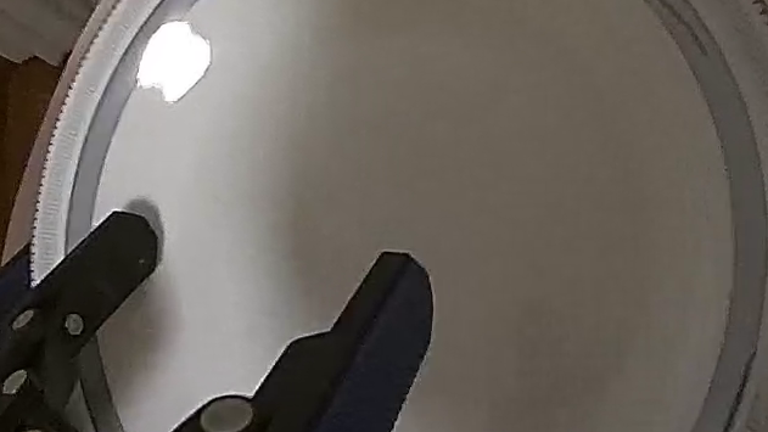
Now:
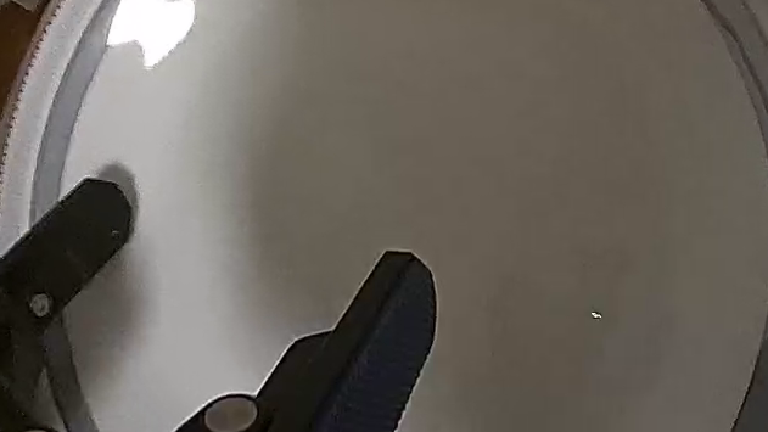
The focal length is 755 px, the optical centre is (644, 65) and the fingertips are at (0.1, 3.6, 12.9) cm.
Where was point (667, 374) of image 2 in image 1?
[631, 362]
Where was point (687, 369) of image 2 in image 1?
[648, 356]
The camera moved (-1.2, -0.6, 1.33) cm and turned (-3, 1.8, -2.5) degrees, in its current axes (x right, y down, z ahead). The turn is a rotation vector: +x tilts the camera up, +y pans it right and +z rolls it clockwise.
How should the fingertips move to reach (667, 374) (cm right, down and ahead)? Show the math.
Match in image 1: (631, 362)
Lens distortion: noticeable, but triangulation still works here
With the camera's turn undone = (631, 362) rotated by (3, -1.8, 2.5) degrees = (596, 316)
Shift in x = 596 - 667 = -71 px
Pixels from centre = 596 - 644 = -48 px
Depth = (focal length × move right - pixels from centre × move ahead) / shift = (755 × (-1.2) - (-48) × 1.33) / (-71) = (-906 - (-63.84)) / (-71) = -842.16 / (-71) = 11.9 cm
Right of the camera ≈ 0.4 cm
Down from the camera ≈ 5.2 cm
Offset = (right, down, depth) - fingertips = (0.4, 5.2, 11.9) - (0.1, 3.6, 12.9) = (0.3, 1.6, -1.0) cm
If I closed now, would that point be between the fingertips? maybe
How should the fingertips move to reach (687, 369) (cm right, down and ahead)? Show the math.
Match in image 1: (648, 356)
Lens distortion: noticeable, but triangulation still works here
With the camera's turn undone = (648, 356) rotated by (3, -1.8, 2.5) degrees = (613, 311)
Shift in x = 613 - 687 = -74 px
Pixels from centre = 613 - 644 = -31 px
Depth = (focal length × move right - pixels from centre × move ahead) / shift = (755 × (-1.2) - (-31) × 1.33) / (-74) = (-906 - (-41.23)) / (-74) = -864.77 / (-74) = 11.7 cm
Right of the camera ≈ 0.7 cm
Down from the camera ≈ 5.0 cm
Offset = (right, down, depth) - fingertips = (0.7, 5.0, 11.7) - (0.1, 3.6, 12.9) = (0.6, 1.4, -1.2) cm
If I closed now, would that point be between the fingertips? maybe
